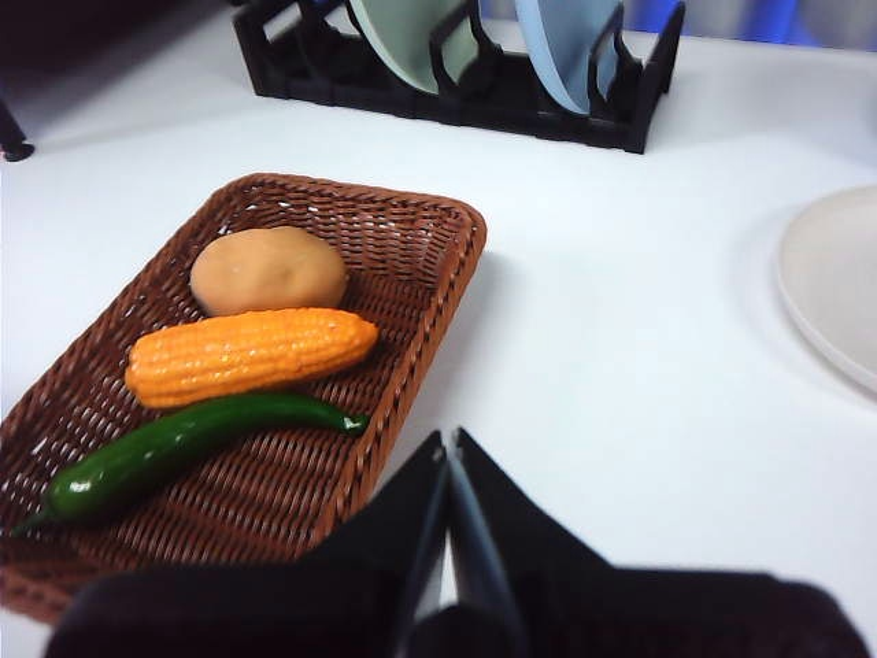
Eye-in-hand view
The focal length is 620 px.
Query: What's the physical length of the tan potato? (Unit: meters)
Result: 0.090 metres
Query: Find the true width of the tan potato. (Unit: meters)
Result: 0.048 metres
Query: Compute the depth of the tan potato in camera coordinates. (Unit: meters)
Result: 0.359 metres
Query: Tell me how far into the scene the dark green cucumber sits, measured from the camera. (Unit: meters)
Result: 0.322 metres
